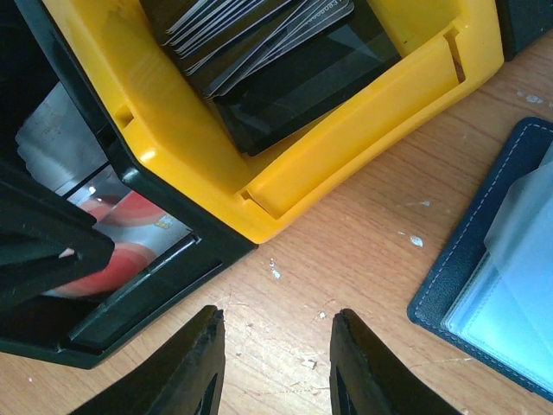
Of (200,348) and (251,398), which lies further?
(251,398)

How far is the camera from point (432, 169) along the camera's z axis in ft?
0.52

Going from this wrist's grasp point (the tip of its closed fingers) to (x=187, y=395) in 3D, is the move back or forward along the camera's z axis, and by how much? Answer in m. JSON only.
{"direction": "back", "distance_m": 0.033}

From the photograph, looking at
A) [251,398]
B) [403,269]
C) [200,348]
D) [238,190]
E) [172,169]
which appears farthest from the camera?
[251,398]

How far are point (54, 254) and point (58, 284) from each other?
1.2 centimetres

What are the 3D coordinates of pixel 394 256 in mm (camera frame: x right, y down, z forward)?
(57, 24, 163)

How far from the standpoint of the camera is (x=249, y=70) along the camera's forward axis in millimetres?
169

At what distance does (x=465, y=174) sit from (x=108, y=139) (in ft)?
0.49

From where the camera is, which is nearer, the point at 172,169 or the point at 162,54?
the point at 172,169

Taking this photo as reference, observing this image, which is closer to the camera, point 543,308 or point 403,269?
point 543,308

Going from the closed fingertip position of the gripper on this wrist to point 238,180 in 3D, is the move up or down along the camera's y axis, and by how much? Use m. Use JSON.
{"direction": "up", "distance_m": 0.043}

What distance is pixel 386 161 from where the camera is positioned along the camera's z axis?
0.16 metres

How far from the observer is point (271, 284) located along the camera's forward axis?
0.18 m

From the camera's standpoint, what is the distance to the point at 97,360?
176 mm

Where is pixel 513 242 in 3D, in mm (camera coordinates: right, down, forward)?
(96, 15, 136)

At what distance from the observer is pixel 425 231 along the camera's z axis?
0.16 m

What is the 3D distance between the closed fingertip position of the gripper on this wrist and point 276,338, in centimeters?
9.5

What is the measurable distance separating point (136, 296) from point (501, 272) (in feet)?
0.52

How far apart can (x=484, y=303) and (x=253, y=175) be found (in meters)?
0.12

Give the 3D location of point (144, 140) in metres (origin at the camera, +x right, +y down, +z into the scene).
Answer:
(-0.043, -0.021, 0.110)

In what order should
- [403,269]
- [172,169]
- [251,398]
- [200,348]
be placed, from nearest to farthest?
[200,348] → [172,169] → [403,269] → [251,398]

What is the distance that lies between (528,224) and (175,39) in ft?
0.60

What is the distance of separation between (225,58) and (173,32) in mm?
31

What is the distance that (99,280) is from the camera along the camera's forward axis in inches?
7.01

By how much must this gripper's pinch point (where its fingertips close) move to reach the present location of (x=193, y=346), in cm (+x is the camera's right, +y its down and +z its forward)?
(-1.8, -0.5, -3.0)

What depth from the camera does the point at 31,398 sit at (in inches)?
9.23

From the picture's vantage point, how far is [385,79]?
0.12 metres
